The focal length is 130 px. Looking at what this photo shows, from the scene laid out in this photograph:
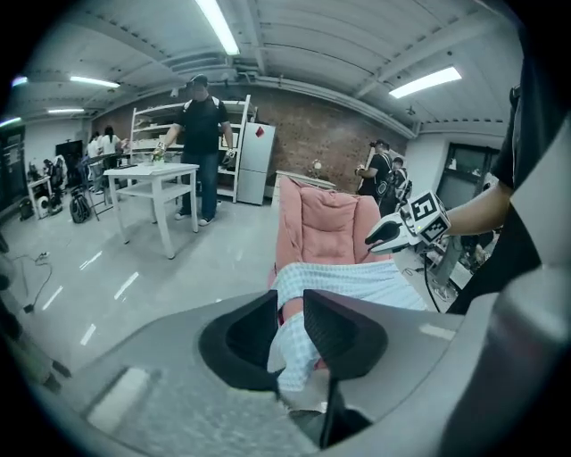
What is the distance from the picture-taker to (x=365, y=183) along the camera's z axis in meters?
1.73

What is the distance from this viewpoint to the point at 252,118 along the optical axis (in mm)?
2027

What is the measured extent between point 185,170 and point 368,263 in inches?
60.20

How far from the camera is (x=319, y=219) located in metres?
0.71

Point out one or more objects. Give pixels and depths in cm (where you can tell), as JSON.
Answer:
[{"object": "white table", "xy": [151, 174]}, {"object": "person", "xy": [203, 126], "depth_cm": 113.7}]

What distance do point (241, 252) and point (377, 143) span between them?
2208 millimetres

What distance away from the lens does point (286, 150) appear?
277.6 cm

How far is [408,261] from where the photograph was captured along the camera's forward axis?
1.84m

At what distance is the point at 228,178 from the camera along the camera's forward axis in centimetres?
268.3

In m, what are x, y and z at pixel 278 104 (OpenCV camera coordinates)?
(-0.192, -2.534, 2.317)

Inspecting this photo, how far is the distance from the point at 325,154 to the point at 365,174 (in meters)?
1.52

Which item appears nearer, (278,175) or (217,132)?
(217,132)

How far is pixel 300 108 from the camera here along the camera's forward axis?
236.4 cm

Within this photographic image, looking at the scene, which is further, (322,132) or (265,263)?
(322,132)

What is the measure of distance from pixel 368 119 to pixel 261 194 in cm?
305.3

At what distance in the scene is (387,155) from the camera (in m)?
1.43

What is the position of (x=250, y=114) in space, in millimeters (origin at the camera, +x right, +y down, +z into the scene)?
(-785, -2285, 2314)

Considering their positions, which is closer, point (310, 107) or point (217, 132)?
point (217, 132)
